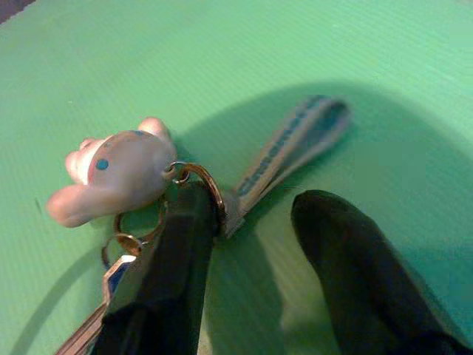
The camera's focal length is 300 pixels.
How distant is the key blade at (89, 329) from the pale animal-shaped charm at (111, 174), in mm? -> Around 53 mm.
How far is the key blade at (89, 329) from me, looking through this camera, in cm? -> It's roughly 10.1 cm from the lens.
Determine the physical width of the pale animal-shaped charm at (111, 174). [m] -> 0.028 m wide.
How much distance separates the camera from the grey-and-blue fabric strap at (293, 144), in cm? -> The camera is 10.5 cm from the grey-and-blue fabric strap at (293, 144).
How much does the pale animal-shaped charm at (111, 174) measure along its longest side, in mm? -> Around 43 mm, longest side.
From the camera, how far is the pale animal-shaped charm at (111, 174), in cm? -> Close to 9.8 cm.
